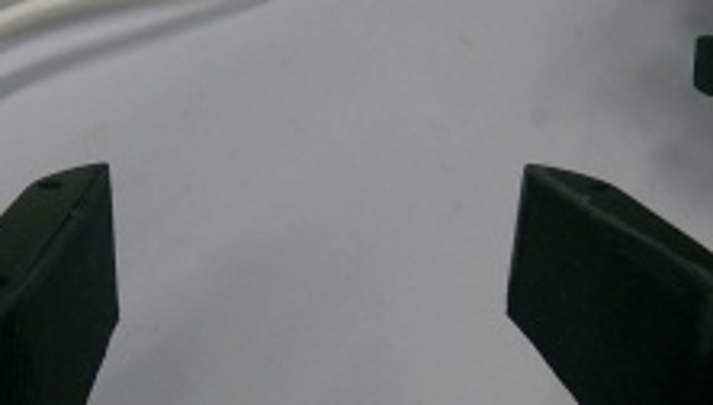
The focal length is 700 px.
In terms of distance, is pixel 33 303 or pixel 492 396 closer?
pixel 33 303

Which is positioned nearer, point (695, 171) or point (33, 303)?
point (33, 303)

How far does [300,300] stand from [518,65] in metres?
0.144

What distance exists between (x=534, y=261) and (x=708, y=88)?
0.205 m

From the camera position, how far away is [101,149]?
21.3cm

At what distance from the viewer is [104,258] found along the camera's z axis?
0.313ft

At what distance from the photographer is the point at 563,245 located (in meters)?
0.098

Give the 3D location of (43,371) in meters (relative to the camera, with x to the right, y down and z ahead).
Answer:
(-0.034, 0.019, 0.073)

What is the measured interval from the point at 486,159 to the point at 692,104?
113 mm

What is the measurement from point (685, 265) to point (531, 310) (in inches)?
1.07

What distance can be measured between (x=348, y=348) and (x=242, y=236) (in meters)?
0.047

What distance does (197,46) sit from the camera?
0.245m

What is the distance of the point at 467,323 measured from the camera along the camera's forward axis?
22.9 cm

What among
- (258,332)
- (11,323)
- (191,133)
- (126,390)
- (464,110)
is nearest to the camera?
(11,323)

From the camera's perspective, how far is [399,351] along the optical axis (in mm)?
216

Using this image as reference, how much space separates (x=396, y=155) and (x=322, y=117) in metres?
0.030

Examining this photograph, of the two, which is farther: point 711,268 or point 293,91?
point 293,91

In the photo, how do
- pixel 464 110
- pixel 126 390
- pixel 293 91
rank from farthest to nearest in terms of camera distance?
pixel 464 110, pixel 293 91, pixel 126 390

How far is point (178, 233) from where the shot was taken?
0.209 m

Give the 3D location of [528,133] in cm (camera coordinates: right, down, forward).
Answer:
(6.5, -2.7, 27.8)

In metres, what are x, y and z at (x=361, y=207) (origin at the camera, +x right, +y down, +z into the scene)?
(0.001, 0.002, 0.236)

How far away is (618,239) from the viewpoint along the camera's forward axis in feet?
0.291

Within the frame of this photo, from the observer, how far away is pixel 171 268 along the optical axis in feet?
0.667
